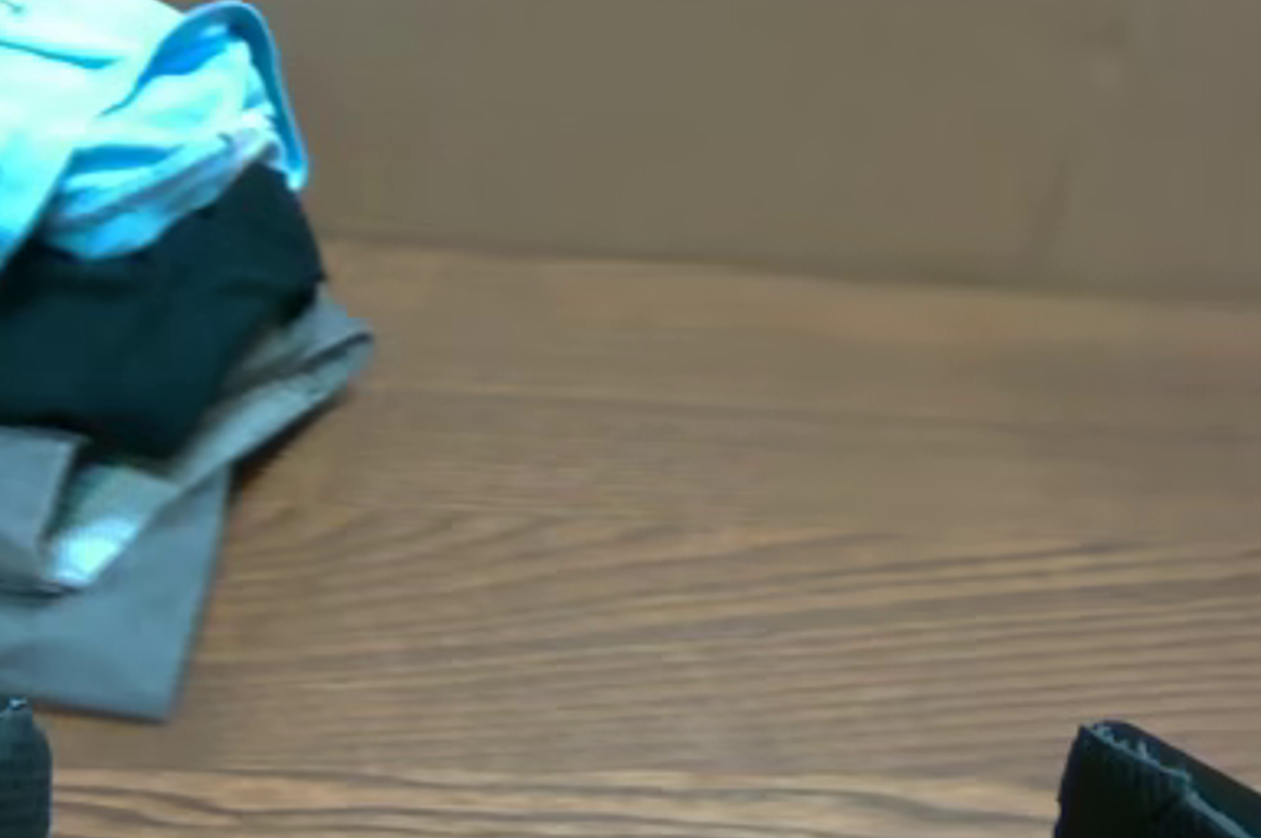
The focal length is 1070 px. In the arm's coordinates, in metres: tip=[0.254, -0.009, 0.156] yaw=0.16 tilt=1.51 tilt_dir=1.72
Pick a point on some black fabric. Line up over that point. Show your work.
Black fabric: at (73, 345)
Going straight down, the gripper lands: below the picture
Offset right in the picture ≈ -0.133 m
Offset up in the picture ≈ 0.209 m
Picture right, in the arm's axes = (cos(yaw), sin(yaw)) = (cos(0.16), sin(0.16)) = (0.987, 0.159)
Picture up, in the arm's axes = (-sin(yaw), cos(yaw)) = (-0.159, 0.987)
Move = offset right * picture right + offset up * picture up = -0.133 * (0.987, 0.159) + 0.209 * (-0.159, 0.987) = (-0.165, 0.185) m
New position = tip + move = (0.254, -0.009) + (-0.165, 0.185) = (0.089, 0.176) m
Distance to move = sqrt((-0.165)^2 + 0.185^2) = 0.248 m
Lined up before moving (within 0.02 m)? 0.248 >= 0.02, so no
